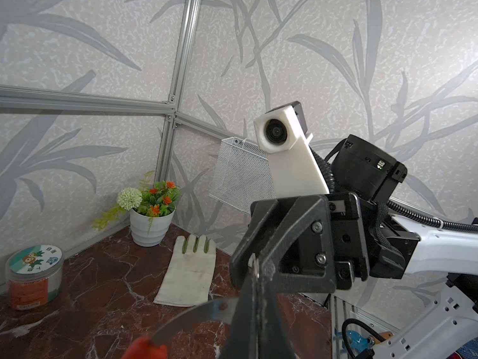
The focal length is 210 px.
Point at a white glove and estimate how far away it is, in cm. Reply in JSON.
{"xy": [187, 281], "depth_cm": 59.6}
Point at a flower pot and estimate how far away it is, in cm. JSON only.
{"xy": [149, 228], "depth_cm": 62.5}
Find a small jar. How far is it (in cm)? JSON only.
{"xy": [34, 267], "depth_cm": 42.2}
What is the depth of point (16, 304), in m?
0.422
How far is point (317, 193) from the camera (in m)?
0.183
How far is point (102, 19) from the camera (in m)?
0.481
